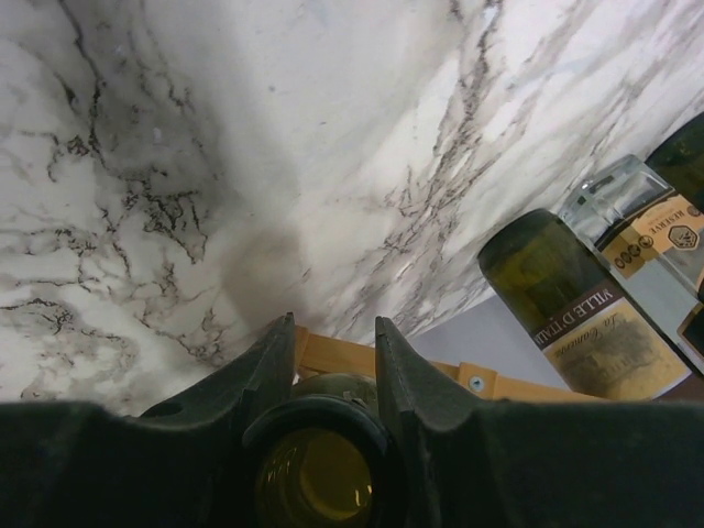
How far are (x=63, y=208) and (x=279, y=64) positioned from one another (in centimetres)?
6.8

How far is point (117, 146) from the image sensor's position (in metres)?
0.10

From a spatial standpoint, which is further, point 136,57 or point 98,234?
point 98,234

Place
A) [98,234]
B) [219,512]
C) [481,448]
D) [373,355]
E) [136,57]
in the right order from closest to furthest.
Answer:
1. [481,448]
2. [219,512]
3. [136,57]
4. [98,234]
5. [373,355]

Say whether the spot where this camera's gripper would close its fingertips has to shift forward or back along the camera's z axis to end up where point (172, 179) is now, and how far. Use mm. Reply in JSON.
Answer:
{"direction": "back", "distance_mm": 26}

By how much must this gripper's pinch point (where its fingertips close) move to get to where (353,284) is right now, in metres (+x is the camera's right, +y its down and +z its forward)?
(0.005, -0.009, 0.113)

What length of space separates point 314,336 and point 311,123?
142 mm

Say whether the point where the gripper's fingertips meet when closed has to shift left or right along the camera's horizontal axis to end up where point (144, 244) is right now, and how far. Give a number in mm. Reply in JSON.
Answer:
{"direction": "left", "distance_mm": 63}

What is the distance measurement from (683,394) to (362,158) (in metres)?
0.25

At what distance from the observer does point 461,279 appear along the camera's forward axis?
0.39 meters

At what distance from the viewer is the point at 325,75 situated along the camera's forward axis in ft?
0.40

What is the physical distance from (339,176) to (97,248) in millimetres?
85

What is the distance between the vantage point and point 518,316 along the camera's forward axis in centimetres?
33.0

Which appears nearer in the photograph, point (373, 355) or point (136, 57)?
point (136, 57)

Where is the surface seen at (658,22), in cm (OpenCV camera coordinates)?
(13.7, -11.1, 19.3)

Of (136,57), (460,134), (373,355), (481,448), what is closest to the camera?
(481,448)

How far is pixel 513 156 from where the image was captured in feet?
0.76

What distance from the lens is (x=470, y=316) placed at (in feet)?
1.87

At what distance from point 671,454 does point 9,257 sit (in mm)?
145

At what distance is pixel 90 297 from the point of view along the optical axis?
14.6 centimetres

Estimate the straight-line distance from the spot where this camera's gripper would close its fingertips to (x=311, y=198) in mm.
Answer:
50

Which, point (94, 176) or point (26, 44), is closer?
point (26, 44)

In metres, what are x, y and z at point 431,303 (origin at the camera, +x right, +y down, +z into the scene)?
(0.071, 0.033, 0.400)

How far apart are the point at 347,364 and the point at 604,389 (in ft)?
0.57

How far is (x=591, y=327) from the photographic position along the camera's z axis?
0.28 metres

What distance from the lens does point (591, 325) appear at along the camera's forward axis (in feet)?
0.94

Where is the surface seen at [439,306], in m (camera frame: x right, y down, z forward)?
(0.083, 0.039, 0.429)
